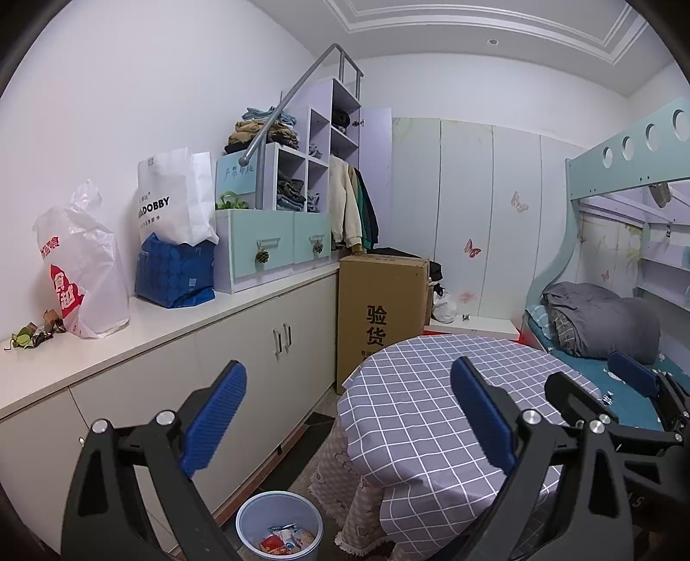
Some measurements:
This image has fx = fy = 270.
Q1. Say the depth of point (254, 349). [m]
A1. 0.847 metres

Q2. For the log: distance between the cardboard box at pixel (380, 302) and the pale blue bin at pixel (276, 507), in m?
A2. 1.040 metres

Q3. Report the point-to-point distance between the round table at pixel (414, 389) and the white counter at pixel (142, 341). [m]
A3. 0.601 metres

Q4. What depth does the camera see the white counter at pixel (142, 341) at, in m?
A4. 0.461 metres

Q5. Where along the depth axis is the round table at pixel (414, 389), counting from the camera, in m?
A5. 0.487 metres

Q6. Depth of the cardboard box at pixel (380, 302) from the viewer, in m?
A6. 1.340 metres

Q7. Which sits in front relative to the camera, the pale blue bin at pixel (276, 507) or point (545, 217)?
A7. the pale blue bin at pixel (276, 507)

Q8. From where the camera sits, does point (194, 364) lie nearer than point (224, 157)?
A8. yes

